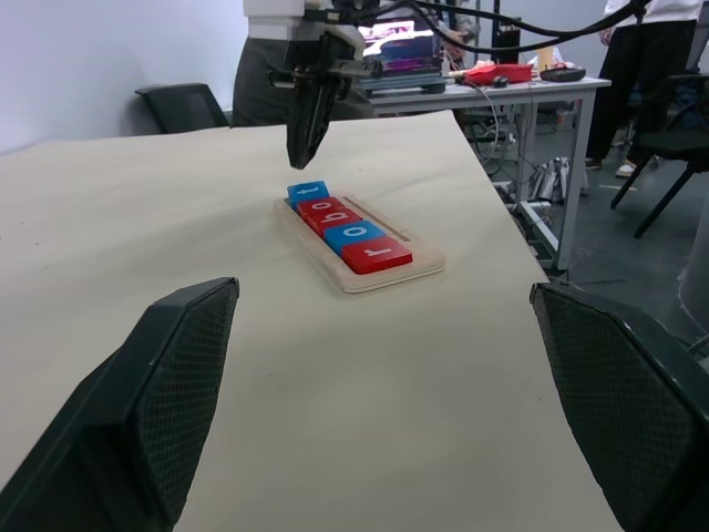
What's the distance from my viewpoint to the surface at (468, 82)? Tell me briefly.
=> About 46.6in.
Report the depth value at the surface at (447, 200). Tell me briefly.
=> Roughly 14.4in from the viewpoint.
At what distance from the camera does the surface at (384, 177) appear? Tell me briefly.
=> Close to 17.0in.
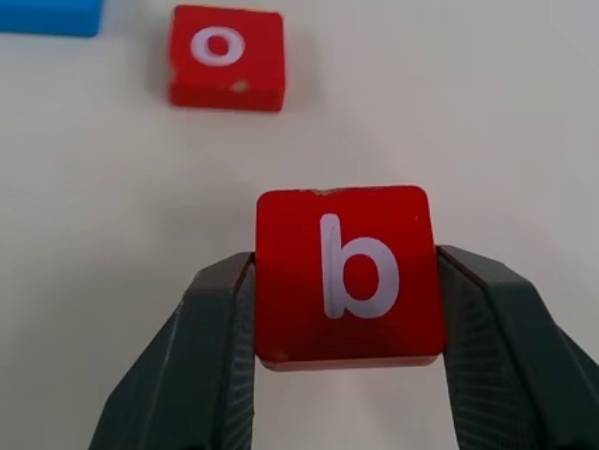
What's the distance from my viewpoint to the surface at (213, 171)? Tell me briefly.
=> About 5.6in.
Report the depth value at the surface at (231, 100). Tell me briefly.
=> Roughly 5.9in from the viewpoint.
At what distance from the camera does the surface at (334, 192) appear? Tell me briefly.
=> Close to 4.1in.
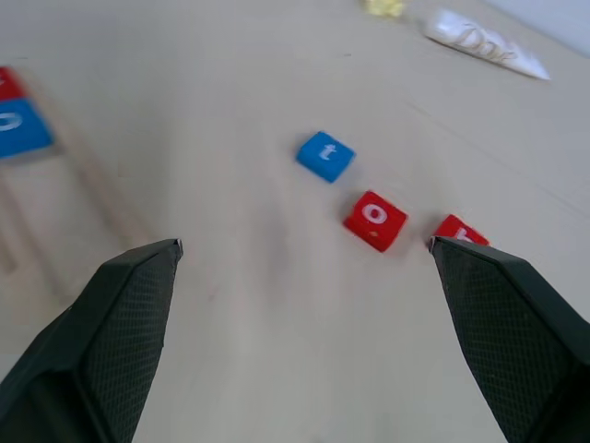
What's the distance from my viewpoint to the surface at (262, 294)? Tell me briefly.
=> About 7.3in.
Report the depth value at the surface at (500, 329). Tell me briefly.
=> Roughly 2.8in from the viewpoint.
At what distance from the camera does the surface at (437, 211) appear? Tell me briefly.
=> Close to 9.9in.
